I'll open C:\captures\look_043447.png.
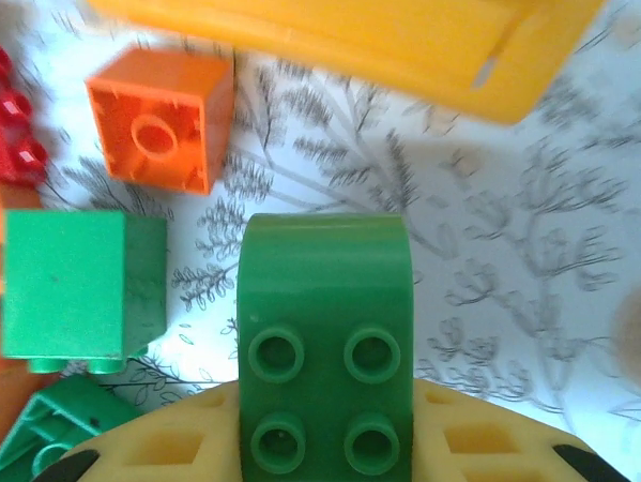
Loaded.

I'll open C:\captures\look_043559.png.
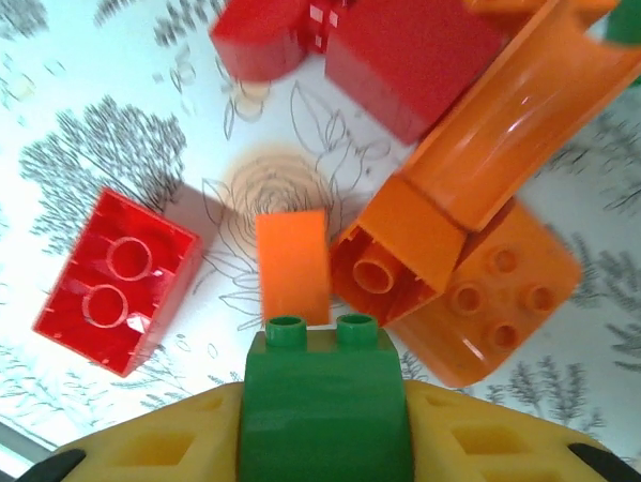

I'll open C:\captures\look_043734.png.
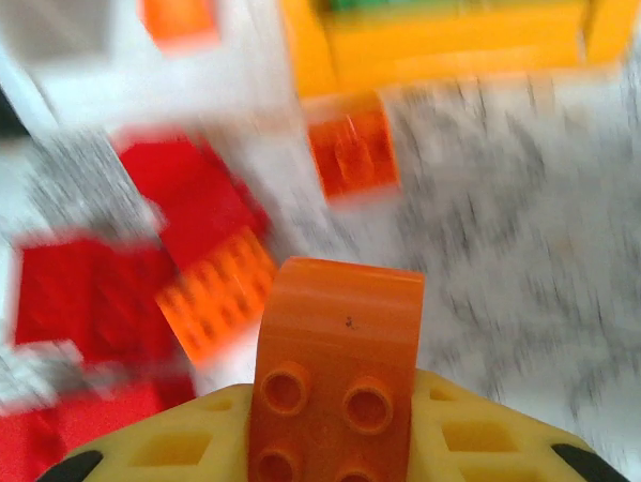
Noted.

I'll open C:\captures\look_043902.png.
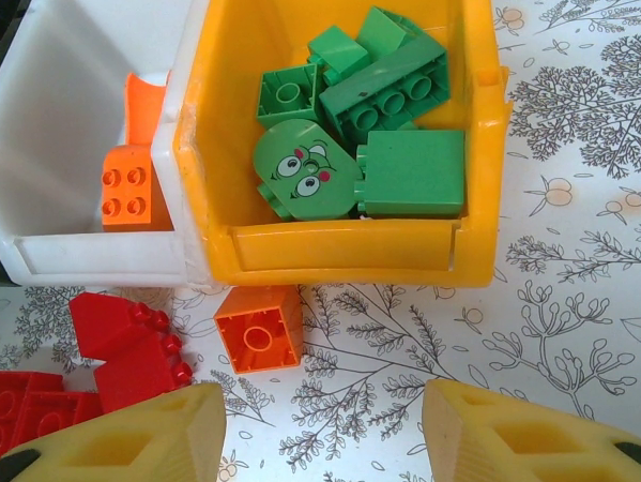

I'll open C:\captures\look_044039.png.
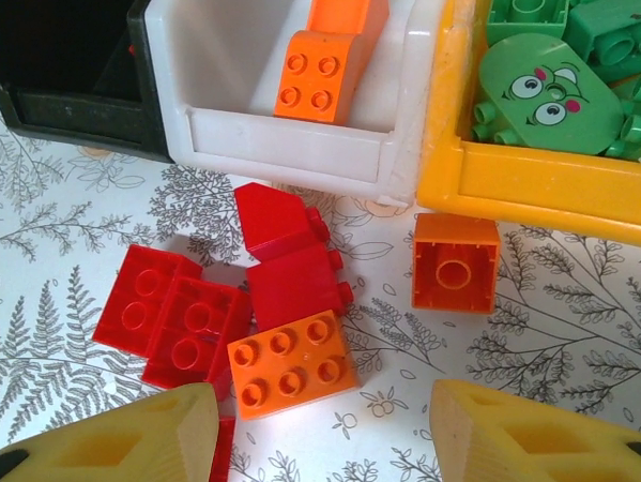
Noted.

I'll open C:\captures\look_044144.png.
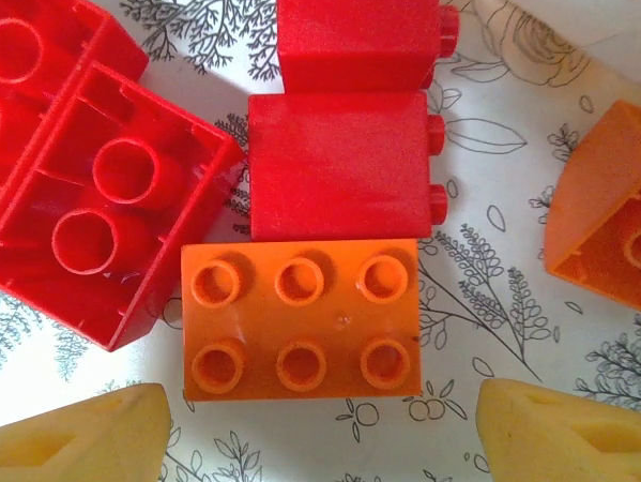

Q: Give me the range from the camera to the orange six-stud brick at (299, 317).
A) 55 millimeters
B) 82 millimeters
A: B) 82 millimeters
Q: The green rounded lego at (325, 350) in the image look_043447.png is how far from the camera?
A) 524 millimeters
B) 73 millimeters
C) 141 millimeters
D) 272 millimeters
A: B) 73 millimeters
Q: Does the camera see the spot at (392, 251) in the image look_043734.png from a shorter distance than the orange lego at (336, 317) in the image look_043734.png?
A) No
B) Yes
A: A) No
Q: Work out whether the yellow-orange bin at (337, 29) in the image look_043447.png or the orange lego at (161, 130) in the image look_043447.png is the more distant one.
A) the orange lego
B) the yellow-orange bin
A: A) the orange lego
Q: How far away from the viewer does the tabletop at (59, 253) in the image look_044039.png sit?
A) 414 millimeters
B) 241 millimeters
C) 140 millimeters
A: B) 241 millimeters
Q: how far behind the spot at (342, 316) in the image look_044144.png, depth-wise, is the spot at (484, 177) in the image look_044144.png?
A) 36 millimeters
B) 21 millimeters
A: B) 21 millimeters
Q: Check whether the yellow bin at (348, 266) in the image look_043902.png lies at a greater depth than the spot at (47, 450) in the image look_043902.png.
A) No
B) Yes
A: B) Yes
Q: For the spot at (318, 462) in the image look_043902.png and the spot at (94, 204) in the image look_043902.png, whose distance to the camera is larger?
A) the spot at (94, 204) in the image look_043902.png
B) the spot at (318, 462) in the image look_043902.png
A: A) the spot at (94, 204) in the image look_043902.png
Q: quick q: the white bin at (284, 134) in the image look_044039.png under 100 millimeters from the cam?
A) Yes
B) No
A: B) No
